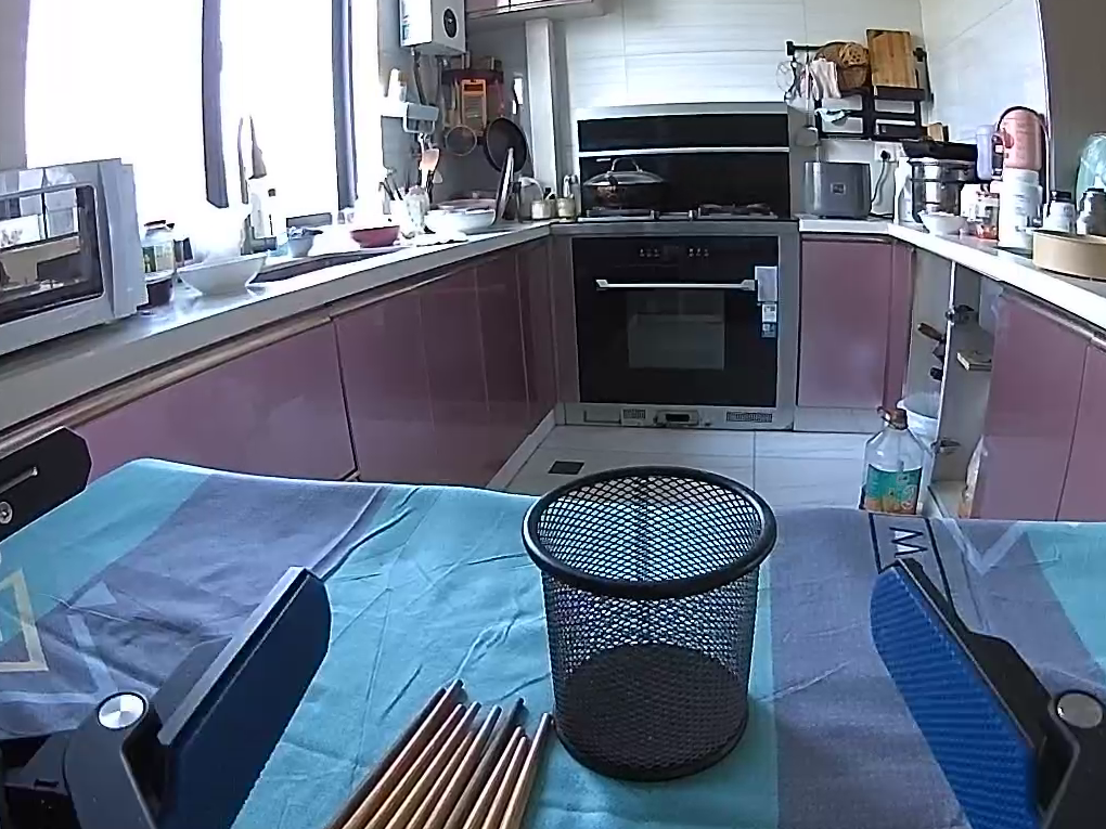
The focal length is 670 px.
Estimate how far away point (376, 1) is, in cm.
210.7
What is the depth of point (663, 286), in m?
2.387
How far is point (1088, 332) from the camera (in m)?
0.777
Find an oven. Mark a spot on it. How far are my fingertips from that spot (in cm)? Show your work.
Where the fingertips would meet: pixel (601, 572), depth ≈ 12.9 cm
Oven: pixel (685, 315), depth ≈ 242.0 cm
Ahead = object depth - fingertip depth = 242.0 - 12.9 = 229.1 cm
Right of the fingertips ≈ 33.0 cm
Down from the fingertips ≈ -30.5 cm
Straight-line distance = √(ahead² + right² + down²) = √(229.1² + 33.0² + (-30.5)²) = 233.5 cm
